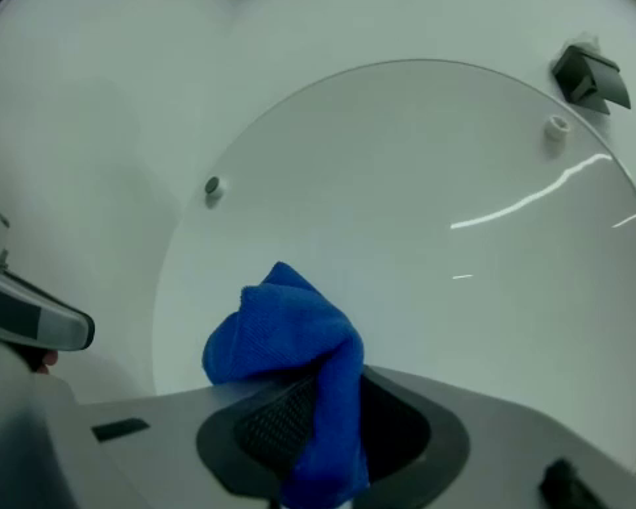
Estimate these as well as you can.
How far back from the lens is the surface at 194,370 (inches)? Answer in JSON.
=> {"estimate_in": 5.4}
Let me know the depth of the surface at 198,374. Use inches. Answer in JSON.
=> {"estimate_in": 5.3}
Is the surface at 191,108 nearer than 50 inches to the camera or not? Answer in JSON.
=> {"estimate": true}
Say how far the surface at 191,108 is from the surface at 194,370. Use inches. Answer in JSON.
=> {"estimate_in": 29.1}
